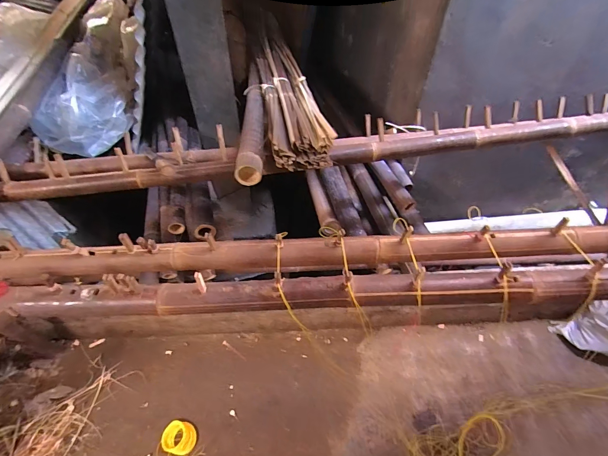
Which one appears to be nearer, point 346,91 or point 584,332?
point 584,332

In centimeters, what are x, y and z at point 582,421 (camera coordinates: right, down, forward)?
(112.4, 78.1, 132.1)

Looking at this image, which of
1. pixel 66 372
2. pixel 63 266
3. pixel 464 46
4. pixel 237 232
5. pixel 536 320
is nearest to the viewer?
pixel 63 266

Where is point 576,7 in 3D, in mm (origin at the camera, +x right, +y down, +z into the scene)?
(883, -715, 1078)

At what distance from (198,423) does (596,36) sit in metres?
2.068

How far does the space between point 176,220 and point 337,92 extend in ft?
4.037

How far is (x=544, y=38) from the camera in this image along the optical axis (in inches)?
45.34

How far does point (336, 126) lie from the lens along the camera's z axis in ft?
5.791

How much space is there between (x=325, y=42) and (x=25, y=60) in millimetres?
1450

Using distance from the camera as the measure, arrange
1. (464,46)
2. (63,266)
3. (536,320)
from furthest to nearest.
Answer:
(536,320), (464,46), (63,266)

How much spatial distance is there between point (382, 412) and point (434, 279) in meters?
0.903

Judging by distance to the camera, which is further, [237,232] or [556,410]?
[237,232]

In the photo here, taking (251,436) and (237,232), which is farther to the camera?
(237,232)

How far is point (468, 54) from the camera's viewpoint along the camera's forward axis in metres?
1.178

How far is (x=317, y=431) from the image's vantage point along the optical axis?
1.320 meters

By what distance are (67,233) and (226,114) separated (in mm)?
1022

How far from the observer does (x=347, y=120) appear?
1.774 metres

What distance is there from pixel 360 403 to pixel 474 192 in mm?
1104

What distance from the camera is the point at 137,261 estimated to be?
76.1 cm

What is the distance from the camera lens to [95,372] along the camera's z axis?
1.436 meters

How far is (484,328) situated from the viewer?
1.591 m

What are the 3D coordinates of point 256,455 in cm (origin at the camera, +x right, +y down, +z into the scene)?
(-18.9, 89.3, 125.0)

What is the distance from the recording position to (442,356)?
4.906ft
